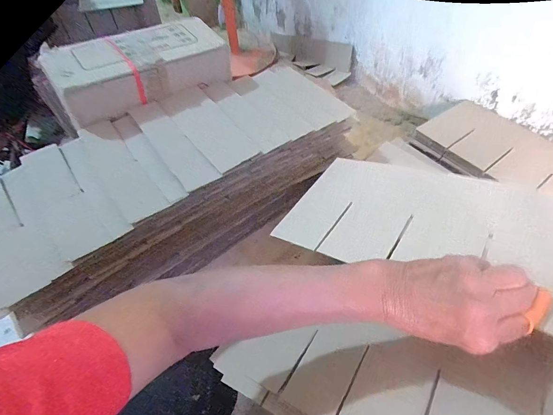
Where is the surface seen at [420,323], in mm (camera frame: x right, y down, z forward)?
(118, 94, 248)

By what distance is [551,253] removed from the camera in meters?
0.298

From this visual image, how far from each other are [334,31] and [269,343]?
0.894 m

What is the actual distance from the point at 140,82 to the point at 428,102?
2.299ft

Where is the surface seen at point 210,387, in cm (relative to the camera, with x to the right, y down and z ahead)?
(-9.6, 26.4, 44.9)

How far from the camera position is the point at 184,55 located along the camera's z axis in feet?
1.659

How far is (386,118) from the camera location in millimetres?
881

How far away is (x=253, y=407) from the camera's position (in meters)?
0.717

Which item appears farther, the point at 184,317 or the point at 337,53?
the point at 337,53

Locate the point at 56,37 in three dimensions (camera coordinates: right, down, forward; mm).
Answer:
(-704, -546, 978)

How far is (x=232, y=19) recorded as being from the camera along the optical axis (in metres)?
1.048

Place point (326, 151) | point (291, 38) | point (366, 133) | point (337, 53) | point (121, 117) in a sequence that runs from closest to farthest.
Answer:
point (121, 117) < point (326, 151) < point (366, 133) < point (337, 53) < point (291, 38)

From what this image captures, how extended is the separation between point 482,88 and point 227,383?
2.586 ft

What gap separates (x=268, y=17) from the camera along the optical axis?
1.116 m

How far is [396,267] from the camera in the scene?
10.94 inches

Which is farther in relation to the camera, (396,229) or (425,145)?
(425,145)

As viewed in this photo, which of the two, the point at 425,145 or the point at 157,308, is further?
the point at 425,145

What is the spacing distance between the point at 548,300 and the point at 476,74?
0.618 m

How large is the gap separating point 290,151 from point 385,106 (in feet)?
1.752

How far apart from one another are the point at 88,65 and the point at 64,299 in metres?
0.346

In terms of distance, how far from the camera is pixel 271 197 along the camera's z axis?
572 millimetres

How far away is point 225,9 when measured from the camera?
1025mm

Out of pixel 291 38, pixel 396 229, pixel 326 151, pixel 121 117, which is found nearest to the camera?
pixel 396 229
